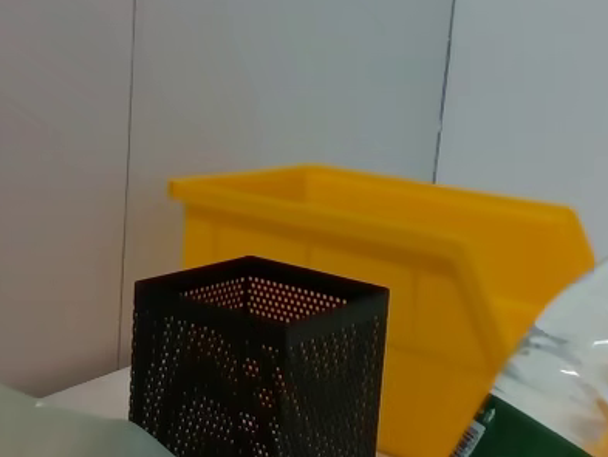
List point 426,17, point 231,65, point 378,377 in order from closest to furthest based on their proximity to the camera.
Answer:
point 378,377 → point 231,65 → point 426,17

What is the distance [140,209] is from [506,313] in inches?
8.85

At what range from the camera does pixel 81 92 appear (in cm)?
51.2

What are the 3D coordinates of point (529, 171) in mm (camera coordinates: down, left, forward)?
(-51, -200, 841)

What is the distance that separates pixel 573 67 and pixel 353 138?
0.208 metres

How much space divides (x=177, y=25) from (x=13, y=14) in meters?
0.120

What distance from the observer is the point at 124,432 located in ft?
1.119

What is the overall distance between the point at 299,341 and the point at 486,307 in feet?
0.434

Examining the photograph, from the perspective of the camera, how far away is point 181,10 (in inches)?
22.29

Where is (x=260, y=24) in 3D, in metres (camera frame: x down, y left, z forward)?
(-0.137, 0.029, 0.630)

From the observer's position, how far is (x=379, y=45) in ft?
2.502

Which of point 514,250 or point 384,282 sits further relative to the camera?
point 514,250

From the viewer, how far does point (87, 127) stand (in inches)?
20.51

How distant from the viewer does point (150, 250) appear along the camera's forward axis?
58.1 centimetres

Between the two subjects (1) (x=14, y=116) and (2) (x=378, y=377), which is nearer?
(2) (x=378, y=377)

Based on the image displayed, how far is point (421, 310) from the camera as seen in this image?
44.3cm

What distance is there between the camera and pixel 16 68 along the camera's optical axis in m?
0.475

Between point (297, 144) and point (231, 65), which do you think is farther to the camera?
point (297, 144)

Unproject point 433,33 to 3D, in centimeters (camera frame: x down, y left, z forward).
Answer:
(-17.3, -11.5, 83.5)

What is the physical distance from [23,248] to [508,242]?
0.270m

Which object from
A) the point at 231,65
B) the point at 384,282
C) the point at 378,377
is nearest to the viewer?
the point at 378,377

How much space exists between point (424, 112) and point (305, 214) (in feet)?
1.340

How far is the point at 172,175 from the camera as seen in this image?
1.919 ft
